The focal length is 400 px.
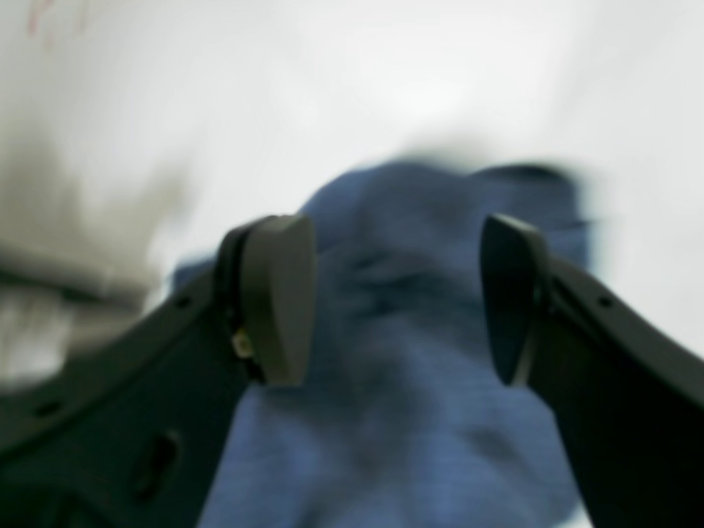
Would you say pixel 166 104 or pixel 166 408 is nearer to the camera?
pixel 166 408

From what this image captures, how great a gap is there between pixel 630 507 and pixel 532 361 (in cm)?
3.3

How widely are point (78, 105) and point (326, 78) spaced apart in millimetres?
205

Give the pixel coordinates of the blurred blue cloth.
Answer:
(400,410)

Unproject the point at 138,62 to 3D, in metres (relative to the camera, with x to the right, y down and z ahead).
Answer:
(-0.171, -0.163, 0.344)

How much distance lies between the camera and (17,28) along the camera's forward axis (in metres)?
0.39

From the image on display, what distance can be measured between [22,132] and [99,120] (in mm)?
69

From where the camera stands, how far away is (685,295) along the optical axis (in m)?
0.21

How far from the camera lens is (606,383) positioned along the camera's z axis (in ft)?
0.20

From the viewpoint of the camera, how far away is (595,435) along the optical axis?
0.07 m

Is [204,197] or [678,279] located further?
[204,197]

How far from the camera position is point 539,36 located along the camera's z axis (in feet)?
0.89

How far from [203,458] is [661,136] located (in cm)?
29.8

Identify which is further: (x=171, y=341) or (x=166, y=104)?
(x=166, y=104)

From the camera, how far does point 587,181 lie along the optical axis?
23.8 cm

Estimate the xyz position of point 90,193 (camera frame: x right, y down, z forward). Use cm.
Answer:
(-19.1, -5.2, 31.8)

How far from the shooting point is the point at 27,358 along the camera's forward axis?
0.944ft

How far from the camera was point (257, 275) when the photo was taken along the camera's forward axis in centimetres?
8.4
